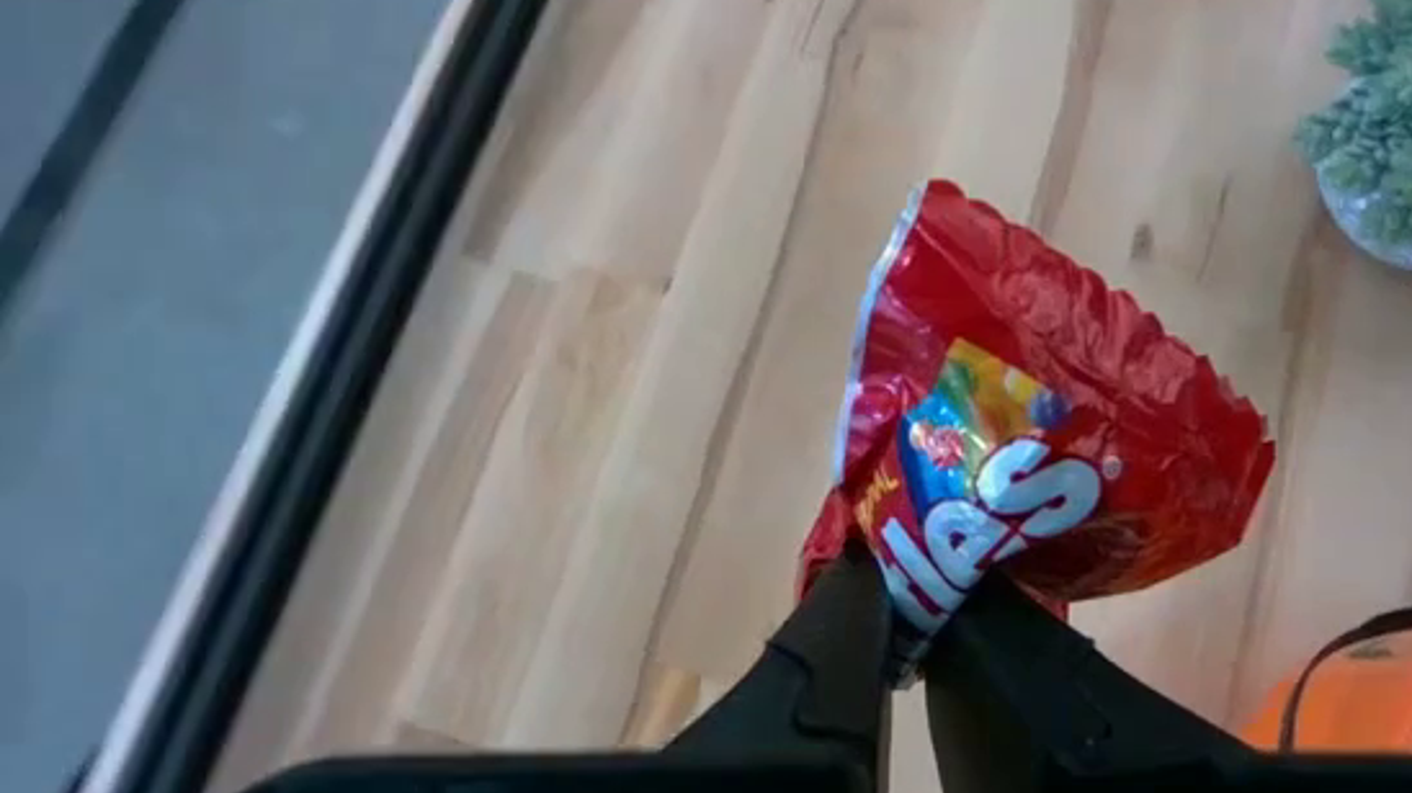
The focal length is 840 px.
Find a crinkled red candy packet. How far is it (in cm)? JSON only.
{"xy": [1057, 451], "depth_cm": 8.1}
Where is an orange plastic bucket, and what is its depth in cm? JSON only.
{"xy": [1405, 691], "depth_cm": 18.5}
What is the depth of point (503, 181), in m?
0.35
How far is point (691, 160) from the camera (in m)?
0.35
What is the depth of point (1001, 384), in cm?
8.3
